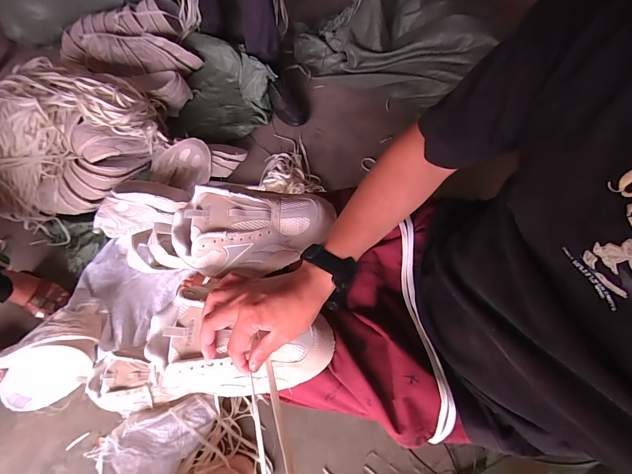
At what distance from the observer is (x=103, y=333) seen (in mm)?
879

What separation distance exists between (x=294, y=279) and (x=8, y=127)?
3.122 feet

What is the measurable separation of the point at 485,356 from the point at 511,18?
123.4 centimetres

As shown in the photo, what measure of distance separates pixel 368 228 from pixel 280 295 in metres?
0.128

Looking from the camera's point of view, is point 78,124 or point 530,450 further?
point 78,124

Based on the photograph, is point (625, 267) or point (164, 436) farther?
point (164, 436)

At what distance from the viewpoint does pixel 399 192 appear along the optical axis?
1.246 ft

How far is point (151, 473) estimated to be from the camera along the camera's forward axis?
2.330 ft

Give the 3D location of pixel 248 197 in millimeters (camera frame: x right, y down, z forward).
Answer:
(-98, -58, 466)

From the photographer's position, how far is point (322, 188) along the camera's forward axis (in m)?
1.073

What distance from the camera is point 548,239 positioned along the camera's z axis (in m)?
0.270

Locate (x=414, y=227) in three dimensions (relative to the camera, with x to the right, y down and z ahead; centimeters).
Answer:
(15.2, -1.5, 49.3)

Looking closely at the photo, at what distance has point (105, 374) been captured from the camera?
0.731 meters

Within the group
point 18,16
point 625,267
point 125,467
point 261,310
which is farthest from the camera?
point 18,16

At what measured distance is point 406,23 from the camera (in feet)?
3.341

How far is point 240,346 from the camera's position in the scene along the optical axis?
0.350 metres

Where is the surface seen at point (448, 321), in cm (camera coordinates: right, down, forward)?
(16.5, 10.5, 40.0)

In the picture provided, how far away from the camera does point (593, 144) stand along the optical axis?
0.216 metres

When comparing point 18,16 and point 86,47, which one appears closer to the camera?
point 86,47

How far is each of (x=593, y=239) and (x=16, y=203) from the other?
1285 millimetres

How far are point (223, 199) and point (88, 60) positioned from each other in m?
1.226

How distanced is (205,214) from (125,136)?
0.729 m

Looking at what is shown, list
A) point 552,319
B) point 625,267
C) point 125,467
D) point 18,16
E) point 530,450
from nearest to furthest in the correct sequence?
point 625,267
point 552,319
point 530,450
point 125,467
point 18,16
